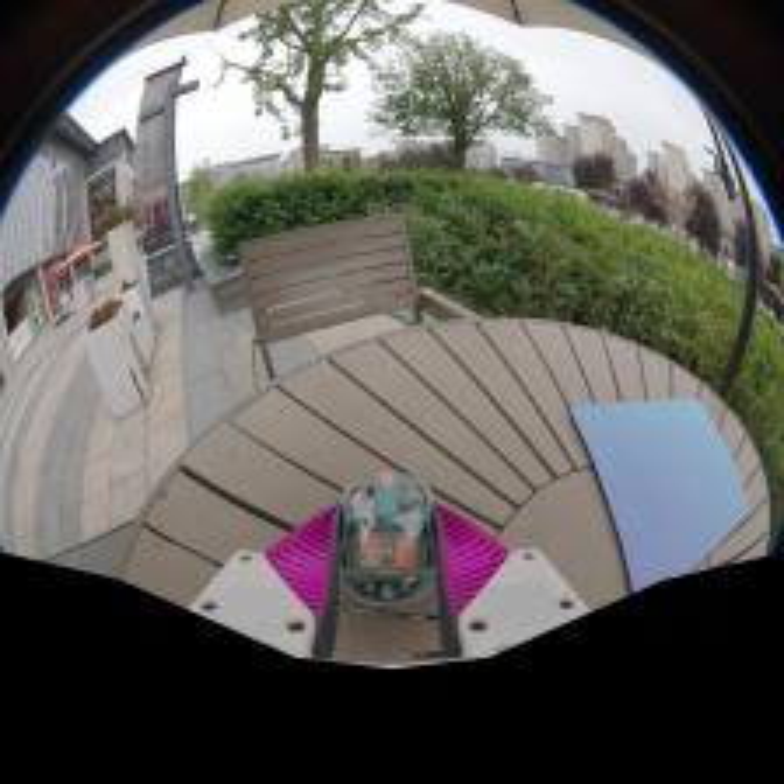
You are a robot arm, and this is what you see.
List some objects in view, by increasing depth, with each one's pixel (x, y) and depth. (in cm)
1. brown slatted chair: [323, 274], 77.0 cm
2. green hedge: [491, 246], 192.7 cm
3. tree: [197, 187], 301.9 cm
4. tree: [523, 173], 445.3 cm

